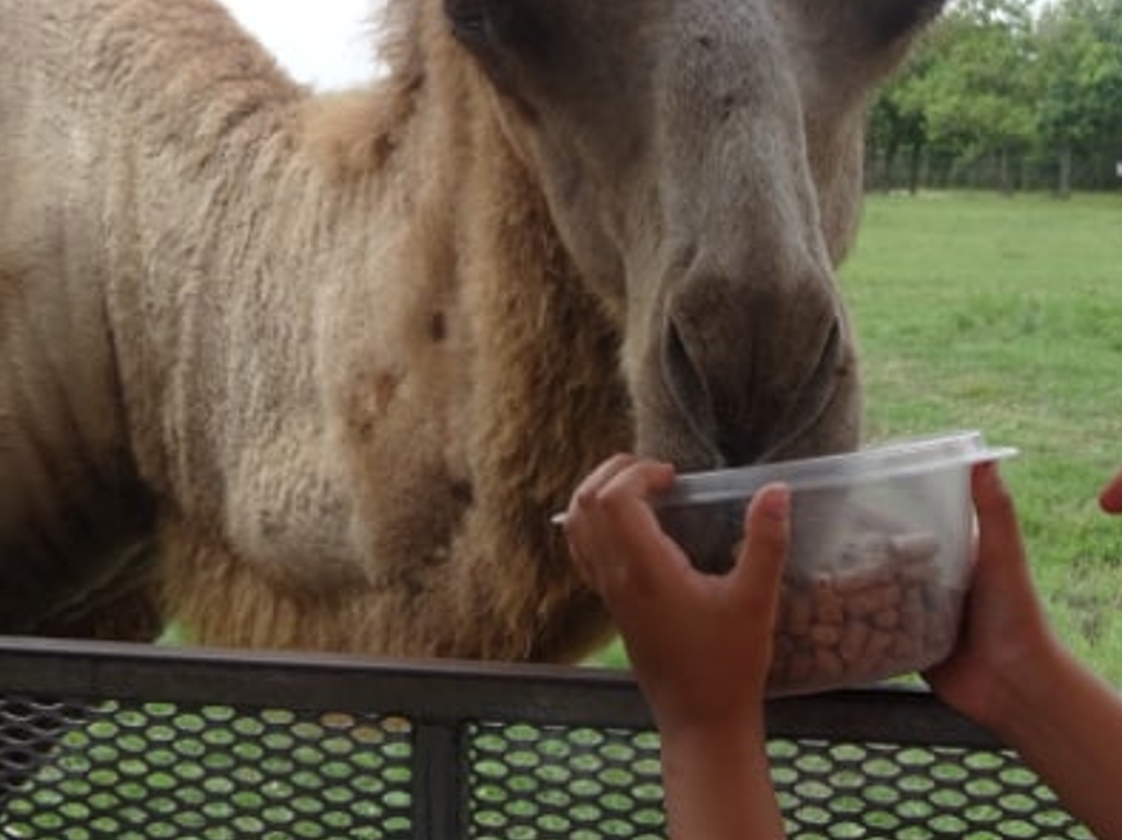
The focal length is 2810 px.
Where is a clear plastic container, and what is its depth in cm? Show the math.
Location: (850, 553)
Opposite edges: (684, 550), (972, 553)
Span in pixels = sqrt((972 - 684)^2 + (553 - 550)^2) = 288 px
Real span: about 12.0 cm
Distance from the camera = focal length * real span / span in pixels = 2810 * 12.0 / 288 = 117.1 cm
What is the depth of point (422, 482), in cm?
161.9
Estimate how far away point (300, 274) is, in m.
1.746
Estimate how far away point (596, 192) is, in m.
1.477
